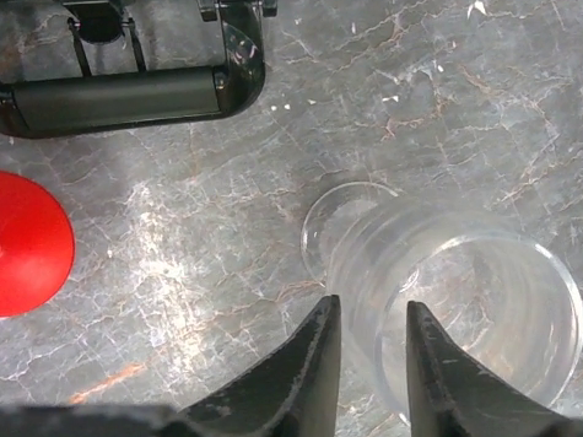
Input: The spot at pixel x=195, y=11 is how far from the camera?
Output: 11.3 inches
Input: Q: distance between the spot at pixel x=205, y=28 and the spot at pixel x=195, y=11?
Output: 0.4 inches
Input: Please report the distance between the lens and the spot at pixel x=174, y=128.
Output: 11.6 inches
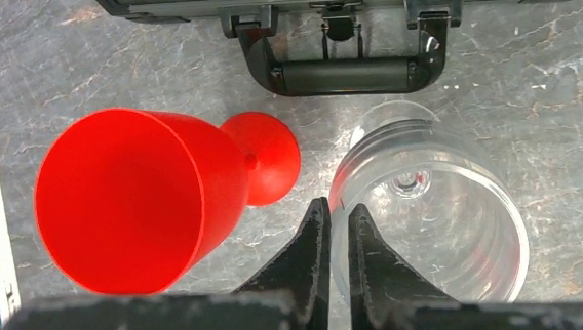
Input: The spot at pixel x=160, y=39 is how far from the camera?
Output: 14.4 inches
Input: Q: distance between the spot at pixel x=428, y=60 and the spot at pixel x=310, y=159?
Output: 4.6 inches
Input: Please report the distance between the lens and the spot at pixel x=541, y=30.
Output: 11.3 inches
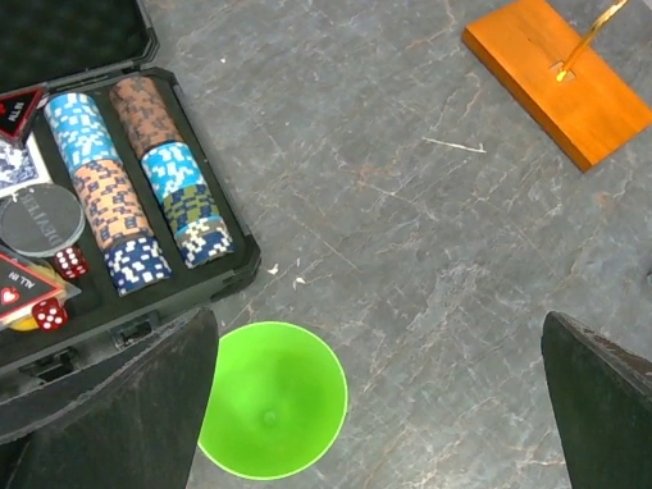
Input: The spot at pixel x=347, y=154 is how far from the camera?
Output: 21.8 inches
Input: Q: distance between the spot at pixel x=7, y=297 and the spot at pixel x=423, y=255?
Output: 13.1 inches
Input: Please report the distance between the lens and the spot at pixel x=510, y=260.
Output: 20.7 inches
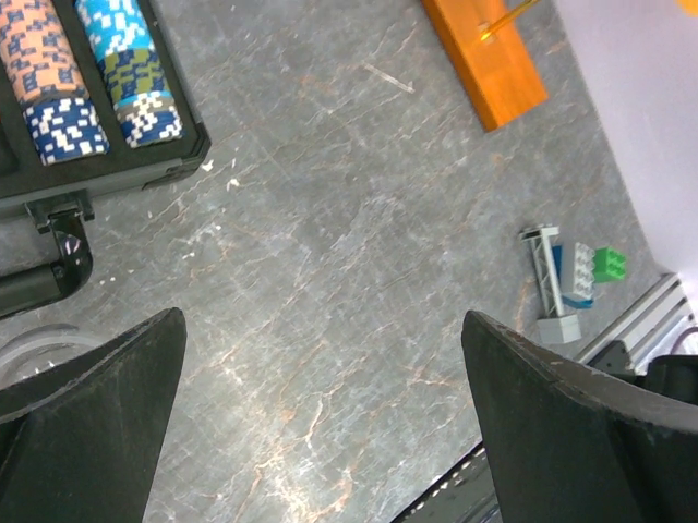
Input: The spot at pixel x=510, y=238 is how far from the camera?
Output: 22.3 inches
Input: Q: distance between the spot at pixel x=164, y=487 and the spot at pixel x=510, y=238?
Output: 17.5 inches
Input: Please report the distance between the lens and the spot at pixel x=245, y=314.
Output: 15.1 inches
